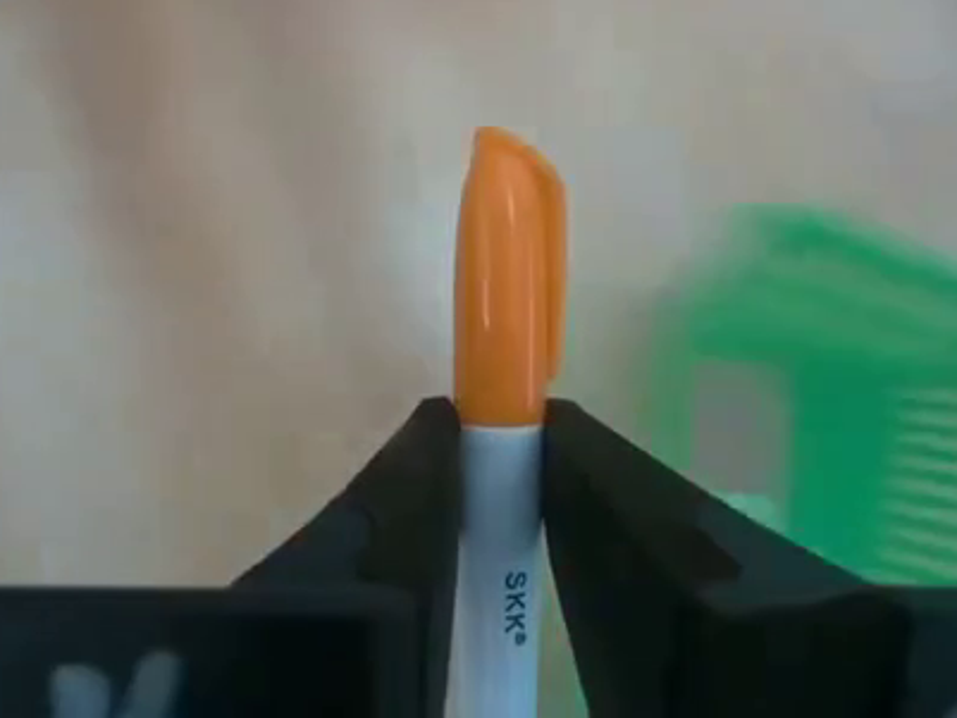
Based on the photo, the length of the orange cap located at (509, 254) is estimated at 3.7 cm.
